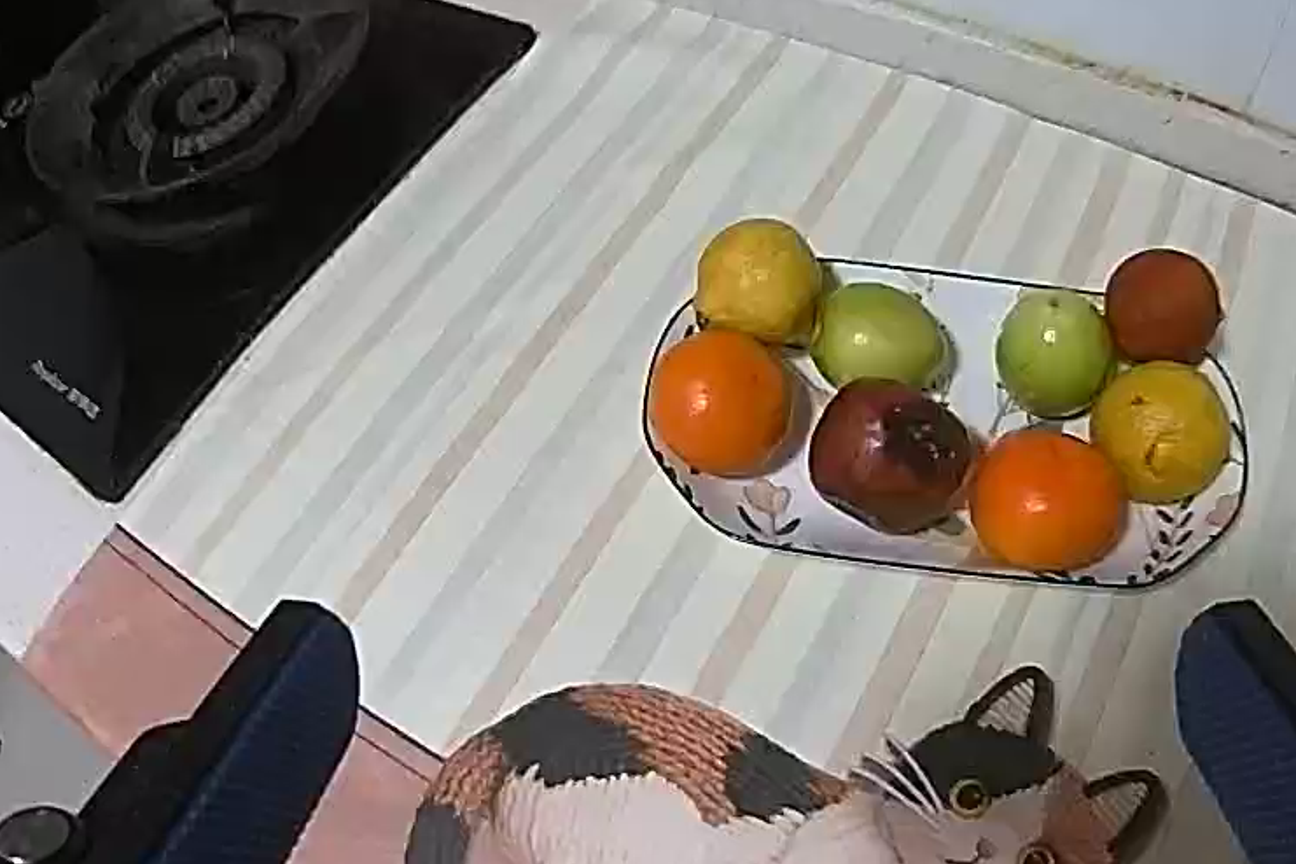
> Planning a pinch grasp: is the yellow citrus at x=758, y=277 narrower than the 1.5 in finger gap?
No.
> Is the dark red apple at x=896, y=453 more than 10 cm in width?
No.
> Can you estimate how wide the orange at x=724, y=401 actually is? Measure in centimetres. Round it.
It's about 6 cm across.
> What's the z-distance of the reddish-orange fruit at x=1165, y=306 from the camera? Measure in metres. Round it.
Roughly 0.45 m from the viewpoint.
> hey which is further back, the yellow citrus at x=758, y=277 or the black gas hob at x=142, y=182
The black gas hob is farther.
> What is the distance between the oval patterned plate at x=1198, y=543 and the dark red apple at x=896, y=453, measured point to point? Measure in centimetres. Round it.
I'd say 14 cm.
